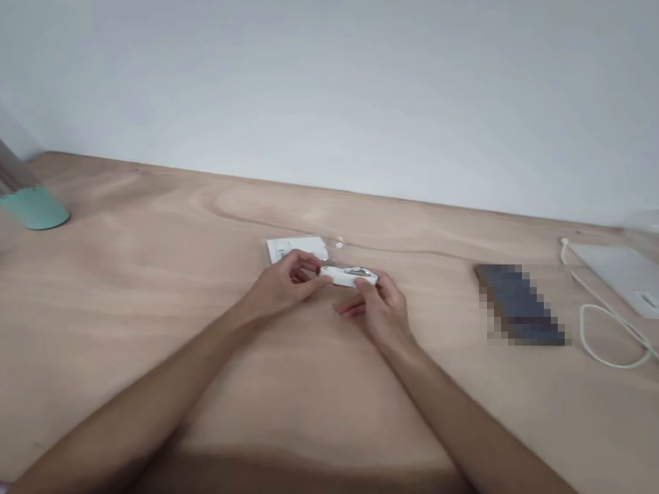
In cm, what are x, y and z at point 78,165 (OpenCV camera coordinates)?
(-53.1, -23.0, 50.9)

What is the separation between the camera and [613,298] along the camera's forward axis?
539 mm

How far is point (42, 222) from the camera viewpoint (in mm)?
376

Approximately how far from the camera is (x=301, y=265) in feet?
1.289

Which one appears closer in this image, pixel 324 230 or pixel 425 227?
pixel 324 230

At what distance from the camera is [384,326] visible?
0.328m

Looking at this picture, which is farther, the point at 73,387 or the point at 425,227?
the point at 425,227

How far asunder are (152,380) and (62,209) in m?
0.398

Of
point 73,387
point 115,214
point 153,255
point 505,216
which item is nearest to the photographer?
point 73,387

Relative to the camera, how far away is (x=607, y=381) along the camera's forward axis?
1.363 ft

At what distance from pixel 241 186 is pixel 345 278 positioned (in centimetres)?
37.1

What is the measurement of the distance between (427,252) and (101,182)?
64.8 cm

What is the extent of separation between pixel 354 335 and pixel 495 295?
0.254 m

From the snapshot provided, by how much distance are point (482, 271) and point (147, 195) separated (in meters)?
0.633

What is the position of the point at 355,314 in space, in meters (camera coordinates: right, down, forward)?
(0.032, 0.119, 0.383)

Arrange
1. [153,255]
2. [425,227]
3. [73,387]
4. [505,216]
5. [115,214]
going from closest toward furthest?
1. [73,387]
2. [153,255]
3. [115,214]
4. [425,227]
5. [505,216]

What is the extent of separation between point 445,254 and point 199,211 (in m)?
0.462

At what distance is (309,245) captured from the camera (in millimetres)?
448

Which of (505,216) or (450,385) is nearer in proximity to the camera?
(450,385)

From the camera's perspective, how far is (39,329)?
0.285m

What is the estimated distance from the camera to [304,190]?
24.00 inches

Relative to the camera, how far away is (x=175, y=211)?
47.3cm

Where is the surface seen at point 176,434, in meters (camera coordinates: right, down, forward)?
(-0.144, 0.233, 0.247)
